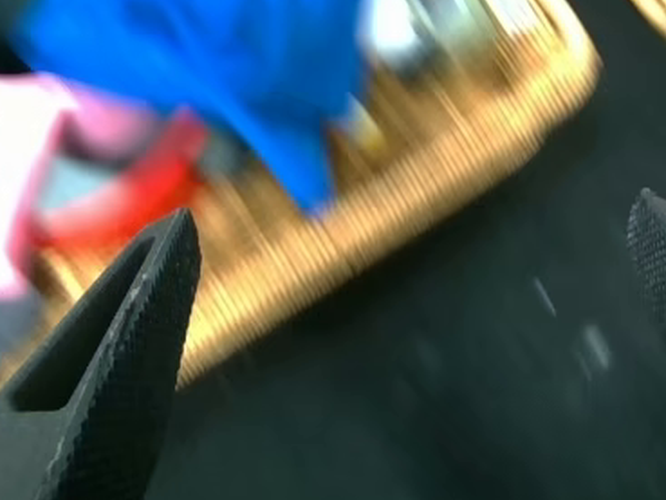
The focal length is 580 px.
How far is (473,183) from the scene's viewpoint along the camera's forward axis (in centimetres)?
29.4

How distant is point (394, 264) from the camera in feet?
0.939

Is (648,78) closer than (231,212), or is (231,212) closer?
(231,212)

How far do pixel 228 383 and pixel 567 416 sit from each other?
0.161m

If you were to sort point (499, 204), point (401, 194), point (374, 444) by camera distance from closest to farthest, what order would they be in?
point (401, 194)
point (374, 444)
point (499, 204)

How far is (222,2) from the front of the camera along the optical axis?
19.2 cm

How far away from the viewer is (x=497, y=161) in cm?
29.6

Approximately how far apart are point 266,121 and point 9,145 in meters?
0.090

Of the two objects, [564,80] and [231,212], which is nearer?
[564,80]

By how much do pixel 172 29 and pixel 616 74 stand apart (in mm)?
237

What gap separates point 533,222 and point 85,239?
0.206 metres

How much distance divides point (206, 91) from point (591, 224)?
20.1 centimetres

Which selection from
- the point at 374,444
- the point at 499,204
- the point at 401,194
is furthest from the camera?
the point at 499,204

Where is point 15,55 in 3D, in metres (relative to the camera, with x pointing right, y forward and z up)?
(-0.149, 0.279, 0.092)

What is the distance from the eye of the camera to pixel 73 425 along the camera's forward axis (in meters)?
0.074

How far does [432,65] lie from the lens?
0.921 ft

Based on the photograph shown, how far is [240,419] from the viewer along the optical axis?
27.3cm

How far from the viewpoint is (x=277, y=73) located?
0.646 feet

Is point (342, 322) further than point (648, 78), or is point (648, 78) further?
point (648, 78)

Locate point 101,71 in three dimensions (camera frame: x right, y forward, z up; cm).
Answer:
(-8.0, 20.6, 6.2)

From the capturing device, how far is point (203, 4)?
0.631 ft

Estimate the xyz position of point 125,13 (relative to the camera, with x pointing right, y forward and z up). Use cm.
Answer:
(-6.7, 19.1, 7.7)

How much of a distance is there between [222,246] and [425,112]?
0.121 m
